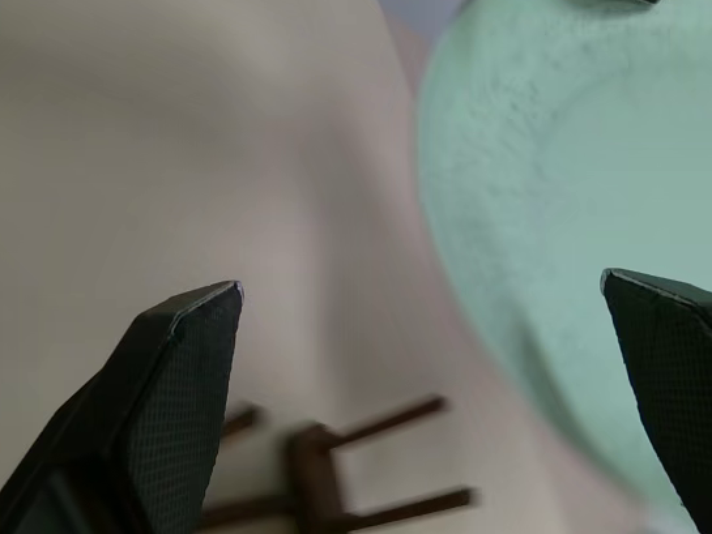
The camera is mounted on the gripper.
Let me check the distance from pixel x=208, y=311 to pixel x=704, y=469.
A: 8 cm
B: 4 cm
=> A
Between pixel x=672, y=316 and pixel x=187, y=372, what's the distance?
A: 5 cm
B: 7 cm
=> B
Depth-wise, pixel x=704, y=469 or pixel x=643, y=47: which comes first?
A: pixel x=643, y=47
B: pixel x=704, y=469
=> B
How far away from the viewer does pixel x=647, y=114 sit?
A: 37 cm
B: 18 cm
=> B
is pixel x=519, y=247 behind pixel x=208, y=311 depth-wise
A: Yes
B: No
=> A
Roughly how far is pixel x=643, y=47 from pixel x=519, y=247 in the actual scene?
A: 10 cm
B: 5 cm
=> A
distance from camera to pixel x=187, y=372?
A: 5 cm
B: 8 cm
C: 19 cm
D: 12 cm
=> B
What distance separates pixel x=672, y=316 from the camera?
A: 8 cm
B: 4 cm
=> A
